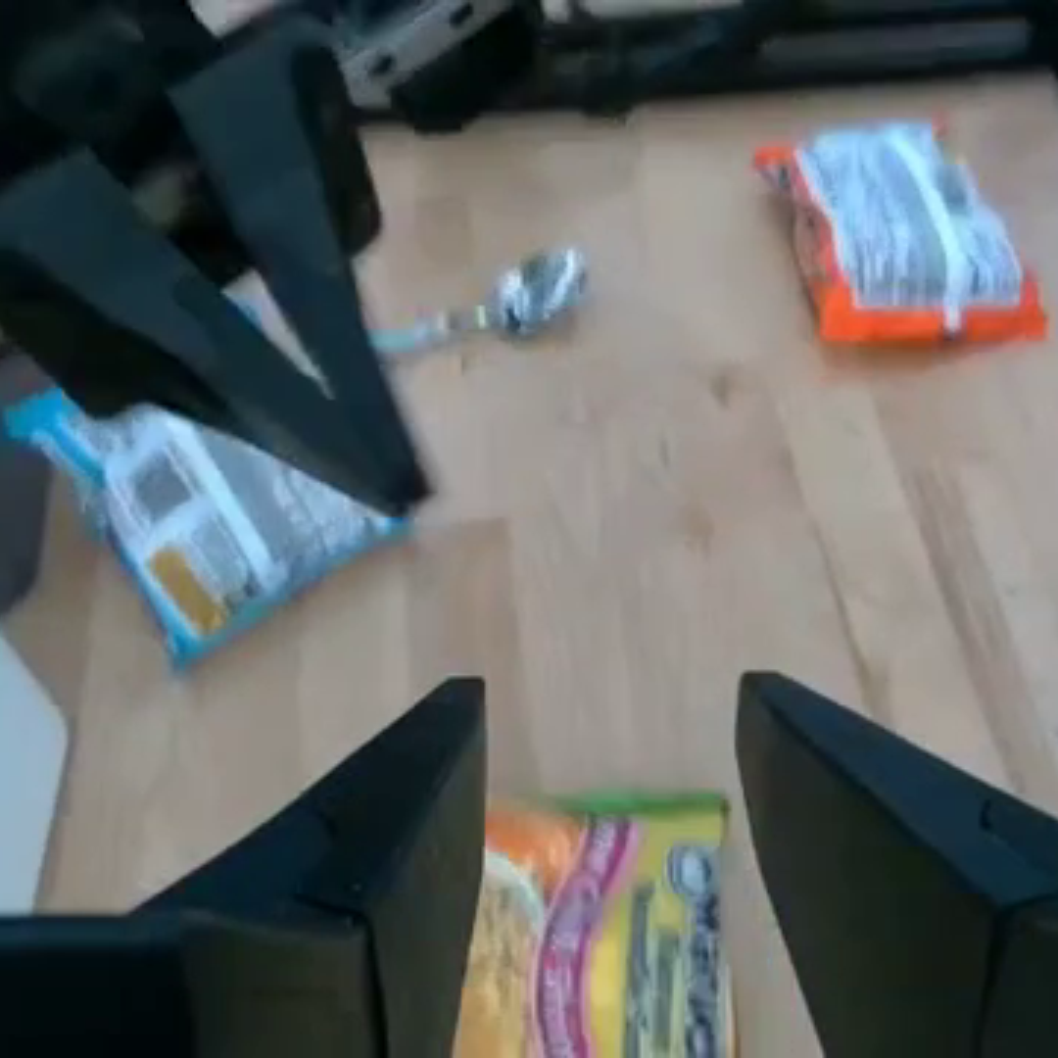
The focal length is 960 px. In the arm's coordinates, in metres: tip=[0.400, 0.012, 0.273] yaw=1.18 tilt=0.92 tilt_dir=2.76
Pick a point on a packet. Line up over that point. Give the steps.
Packet: pixel (598, 912)
Going straight down, the gripper lands at: (563, 992)
Gap right in the image ~ 0.013 m
Gap up in the image ~ 0.025 m
Image right, in the arm's axes = (cos(yaw), sin(yaw)) = (cos(1.18), sin(1.18)) = (0.381, 0.925)
Image up, in the arm's axes = (-sin(yaw), cos(yaw)) = (-0.925, 0.381)
Move = gap right * image right + gap up * image up = 0.013 * (0.381, 0.925) + 0.025 * (-0.925, 0.381) = (-0.018, 0.022) m
New position = tip + move = (0.400, 0.012) + (-0.018, 0.022) = (0.382, 0.034) m
Distance to move = sqrt((-0.018)**2 + 0.022**2) = 0.028 m
Lined up already (within 0.02 m)? 0.028 >= 0.02, so no
